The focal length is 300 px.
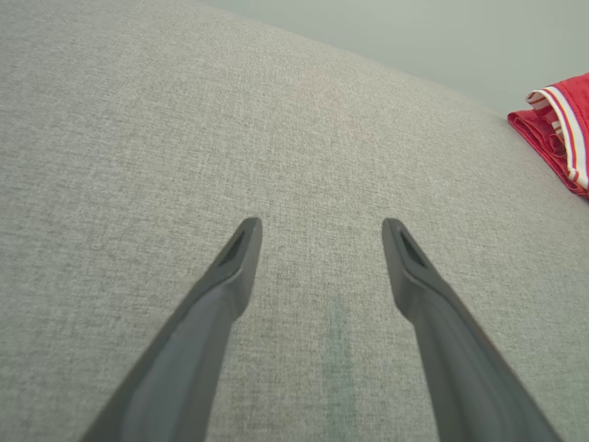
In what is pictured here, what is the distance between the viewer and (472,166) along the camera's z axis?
22.5 cm

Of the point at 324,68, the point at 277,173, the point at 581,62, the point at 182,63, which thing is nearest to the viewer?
the point at 277,173

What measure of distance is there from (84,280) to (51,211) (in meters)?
0.032

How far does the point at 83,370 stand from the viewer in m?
0.098

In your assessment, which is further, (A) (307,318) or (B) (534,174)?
(B) (534,174)

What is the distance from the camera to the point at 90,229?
118mm

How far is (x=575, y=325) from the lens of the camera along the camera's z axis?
0.164 meters

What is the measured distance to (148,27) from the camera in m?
0.214

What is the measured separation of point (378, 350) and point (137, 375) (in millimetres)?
97

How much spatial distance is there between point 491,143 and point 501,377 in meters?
0.277

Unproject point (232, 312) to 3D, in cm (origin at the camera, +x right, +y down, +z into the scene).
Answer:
(-1.6, 2.3, 8.0)

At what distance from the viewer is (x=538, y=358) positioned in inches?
5.74

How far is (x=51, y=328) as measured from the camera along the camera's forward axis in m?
0.100

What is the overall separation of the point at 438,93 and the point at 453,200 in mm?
193

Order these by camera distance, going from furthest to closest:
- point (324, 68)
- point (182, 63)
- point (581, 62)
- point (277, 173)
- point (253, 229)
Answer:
point (581, 62), point (324, 68), point (182, 63), point (277, 173), point (253, 229)

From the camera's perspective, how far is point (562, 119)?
27.8 centimetres

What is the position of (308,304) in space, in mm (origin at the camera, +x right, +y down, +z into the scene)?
(6, 35, 127)

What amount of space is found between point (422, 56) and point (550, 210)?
20.89 inches

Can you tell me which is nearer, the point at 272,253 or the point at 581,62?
the point at 272,253

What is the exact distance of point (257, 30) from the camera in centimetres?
27.1

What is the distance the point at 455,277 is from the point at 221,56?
210mm

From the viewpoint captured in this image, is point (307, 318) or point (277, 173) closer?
point (307, 318)

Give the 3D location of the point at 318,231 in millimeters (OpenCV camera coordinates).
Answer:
(12, 5, 146)
